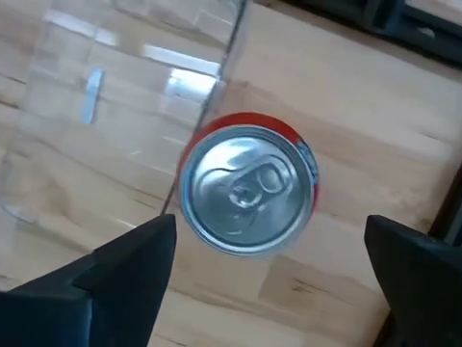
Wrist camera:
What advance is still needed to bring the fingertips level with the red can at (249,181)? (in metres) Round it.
0.03
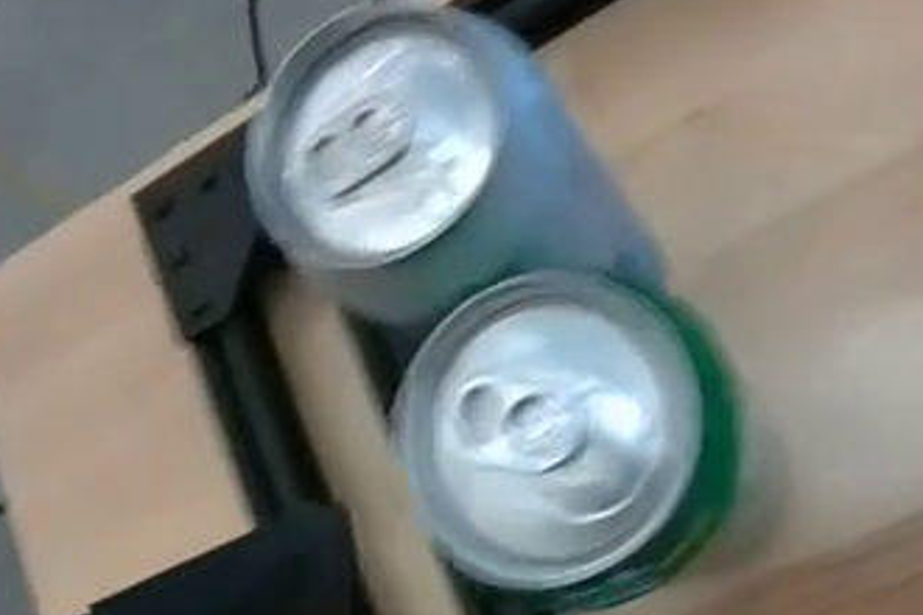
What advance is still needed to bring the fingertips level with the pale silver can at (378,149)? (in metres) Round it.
0.09
